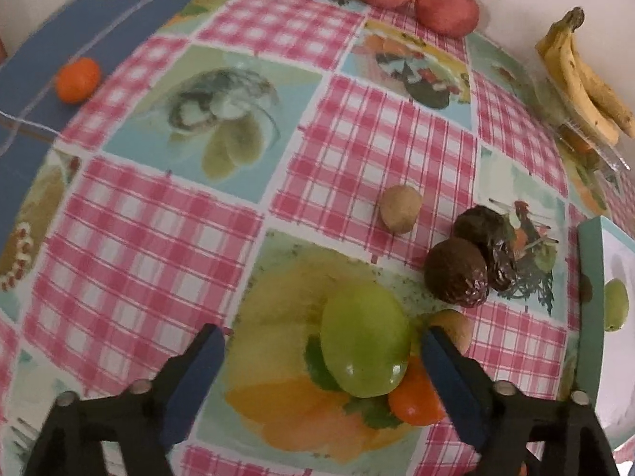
1. What's the minimum gripper opening that fits around the small tan fruit at (399, 201)? Reply in plain English.
I'd say 2.2 cm.
2. What's the minimum gripper opening that fits around the green fruit at (364, 325)? Reply in plain English.
I'd say 3.8 cm.
3. Which object lies further away from the lens, the green fruit at (364, 325) or the small tan fruit at (399, 201)? Reply in plain English.
The small tan fruit is farther.
4. Could you tell me how far apart the small tan fruit at (399, 201) and the green fruit at (364, 325) really are? Reply in plain English.
Roughly 7.0 cm.
